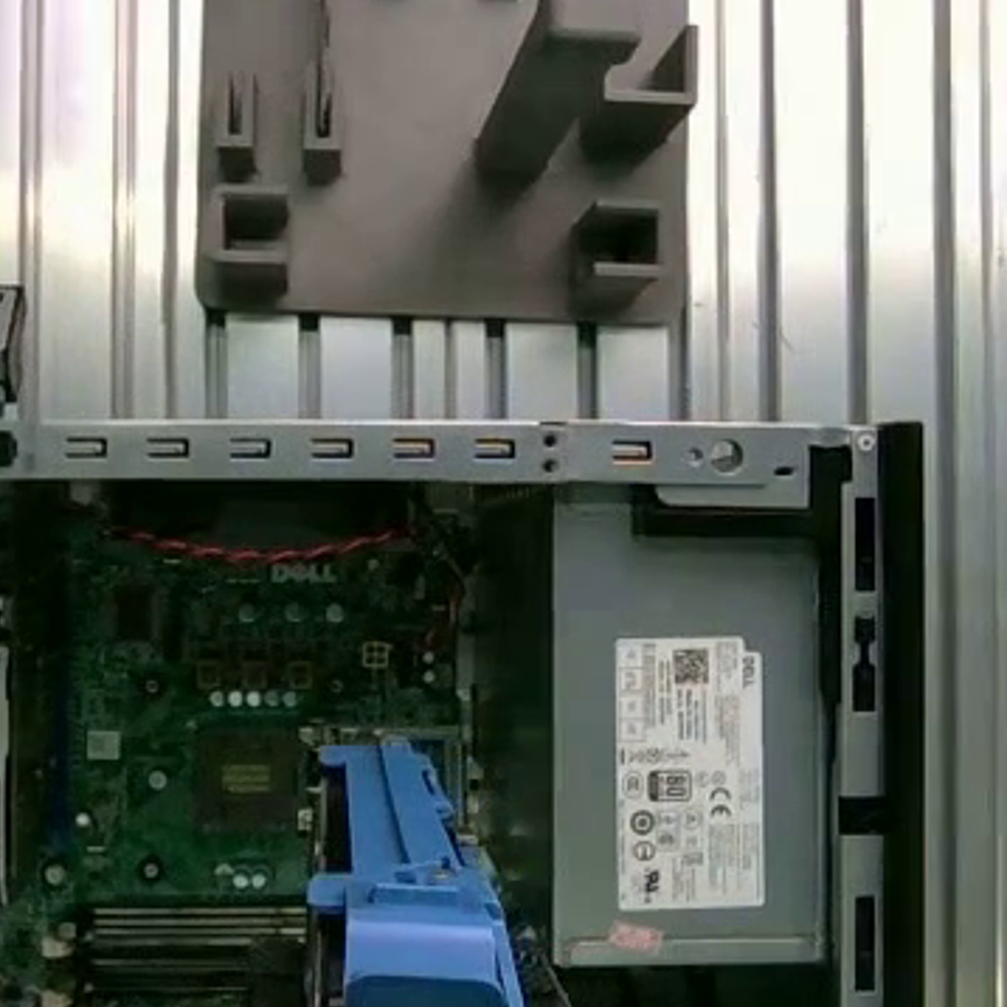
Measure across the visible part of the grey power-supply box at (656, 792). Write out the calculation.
Real size ≈ 12.2 cm
Edges: (653, 534), (659, 962)
Size in pixels = √((659 - 653)² + (962 - 534)²) = 428 px
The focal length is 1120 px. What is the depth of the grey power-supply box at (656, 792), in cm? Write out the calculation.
Distance = focal length · real size / size in pixels = 1120 · 12.2 / 428 = 31.9 cm
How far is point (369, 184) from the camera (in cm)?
46.5
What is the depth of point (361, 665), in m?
0.455
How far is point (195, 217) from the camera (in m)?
0.469
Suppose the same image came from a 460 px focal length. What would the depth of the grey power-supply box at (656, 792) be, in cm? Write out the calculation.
Distance = focal length · real size / size in pixels = 460 · 12.2 / 428 = 13.1 cm
